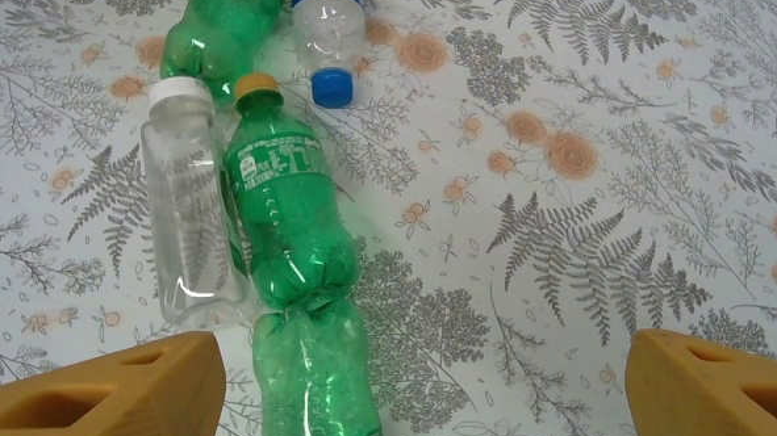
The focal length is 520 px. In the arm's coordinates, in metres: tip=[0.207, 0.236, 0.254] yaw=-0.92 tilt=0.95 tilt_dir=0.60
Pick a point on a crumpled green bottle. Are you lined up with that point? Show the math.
Crumpled green bottle: pixel (316, 394)
Where the gripper would land if lowered vertically: (392, 417)
Error right in the image ≈ -0.040 m
Error up in the image ≈ 0.008 m
Image right, in the arm's axes = (cos(yaw), sin(yaw)) = (cos(-0.92), sin(-0.92)) = (0.606, -0.796)
Image up, in the arm's axes = (-sin(yaw), cos(yaw)) = (0.796, 0.606)
Move = error right * image right + error up * image up = -0.040 * (0.606, -0.796) + 0.008 * (0.796, 0.606) = (-0.018, 0.037) m
Target = tip + move = (0.207, 0.236) + (-0.018, 0.037) = (0.189, 0.273) m
Distance to move = sqrt((-0.018)^2 + 0.037^2) = 0.041 m
Lined up (within 0.02 m)? 0.041 >= 0.02, so no
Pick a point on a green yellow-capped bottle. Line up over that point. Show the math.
Green yellow-capped bottle: pixel (224, 7)
Where the gripper would land if lowered vertically: (392, 417)
Error right in the image ≈ -0.128 m
Error up in the image ≈ 0.260 m
Image right, in the arm's axes = (cos(yaw), sin(yaw)) = (cos(-0.92), sin(-0.92)) = (0.606, -0.796)
Image up, in the arm's axes = (-sin(yaw), cos(yaw)) = (0.796, 0.606)
Move = error right * image right + error up * image up = -0.128 * (0.606, -0.796) + 0.260 * (0.796, 0.606) = (0.129, 0.259) m
Target = tip + move = (0.207, 0.236) + (0.129, 0.259) = (0.336, 0.495) m
Distance to move = sqrt(0.129^2 + 0.259^2) = 0.289 m
Lined up before moving (within 0.02 m)? 0.289 >= 0.02, so no
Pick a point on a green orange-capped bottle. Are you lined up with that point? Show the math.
Green orange-capped bottle: pixel (289, 204)
Where the gripper would land if lowered vertically: (392, 417)
Error right in the image ≈ -0.064 m
Error up in the image ≈ 0.109 m
Image right, in the arm's axes = (cos(yaw), sin(yaw)) = (cos(-0.92), sin(-0.92)) = (0.606, -0.796)
Image up, in the arm's axes = (-sin(yaw), cos(yaw)) = (0.796, 0.606)
Move = error right * image right + error up * image up = -0.064 * (0.606, -0.796) + 0.109 * (0.796, 0.606) = (0.048, 0.117) m
Target = tip + move = (0.207, 0.236) + (0.048, 0.117) = (0.255, 0.353) m
Distance to move = sqrt(0.048^2 + 0.117^2) = 0.126 m
Lined up (within 0.02 m)? 0.126 >= 0.02, so no
